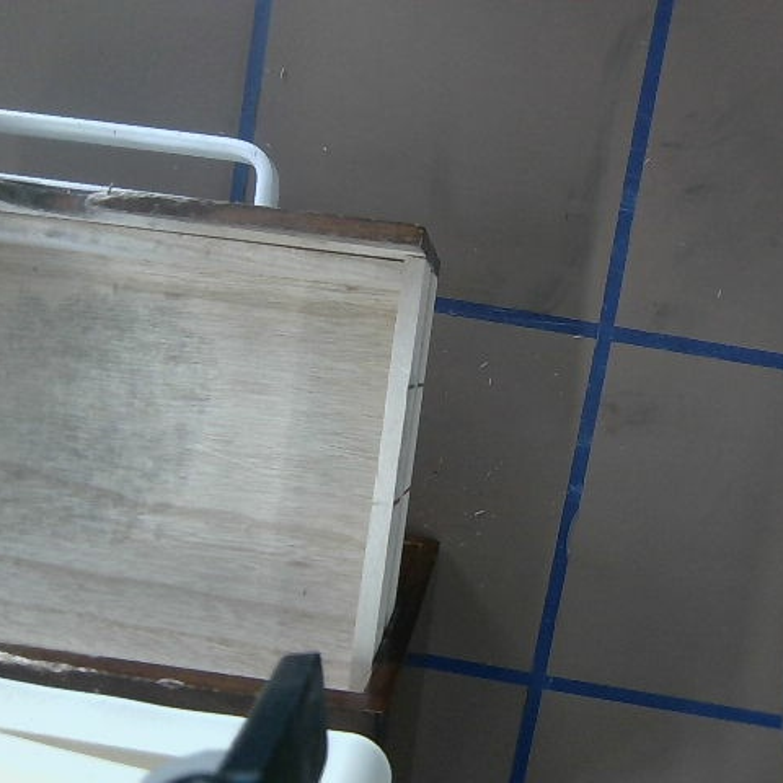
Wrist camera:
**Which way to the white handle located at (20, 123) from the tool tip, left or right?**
left

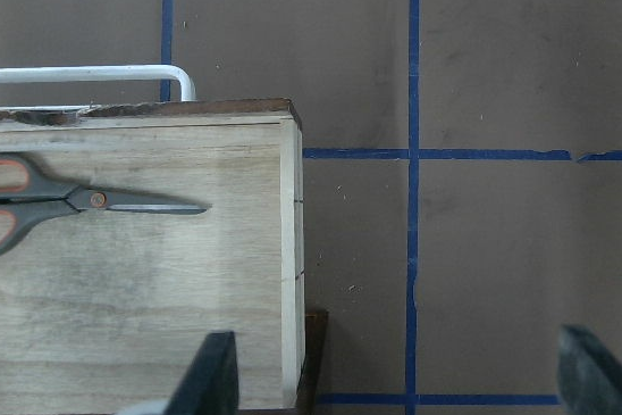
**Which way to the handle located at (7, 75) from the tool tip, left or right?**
left

